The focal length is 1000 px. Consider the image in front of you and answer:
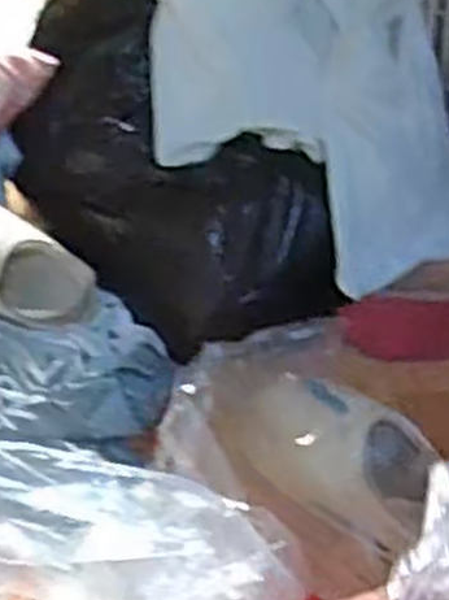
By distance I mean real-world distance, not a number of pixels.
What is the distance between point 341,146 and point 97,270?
31.1 centimetres

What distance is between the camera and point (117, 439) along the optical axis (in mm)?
1062

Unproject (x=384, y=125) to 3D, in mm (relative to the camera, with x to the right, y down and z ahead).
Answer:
(167, -181, 1079)

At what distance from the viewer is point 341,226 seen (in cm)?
109.3

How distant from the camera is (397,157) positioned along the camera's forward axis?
42.93 inches

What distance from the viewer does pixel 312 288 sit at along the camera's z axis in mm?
1087

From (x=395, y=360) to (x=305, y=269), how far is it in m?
0.20

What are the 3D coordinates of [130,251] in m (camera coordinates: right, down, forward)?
(-0.108, -0.055, 1.152)

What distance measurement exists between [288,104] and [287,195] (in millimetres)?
102

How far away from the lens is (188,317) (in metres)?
1.13

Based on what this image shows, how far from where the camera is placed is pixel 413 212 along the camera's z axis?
111.5 cm

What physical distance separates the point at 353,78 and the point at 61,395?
451 mm

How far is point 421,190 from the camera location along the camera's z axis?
3.652ft

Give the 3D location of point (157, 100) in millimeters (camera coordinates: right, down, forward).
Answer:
(-75, -219, 1131)

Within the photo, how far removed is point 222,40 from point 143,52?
92 millimetres

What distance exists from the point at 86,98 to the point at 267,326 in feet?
1.12

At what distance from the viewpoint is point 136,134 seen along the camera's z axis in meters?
1.13

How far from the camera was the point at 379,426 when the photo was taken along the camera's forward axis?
1028 mm

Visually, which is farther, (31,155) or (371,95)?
(31,155)

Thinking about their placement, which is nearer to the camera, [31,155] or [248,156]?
[248,156]
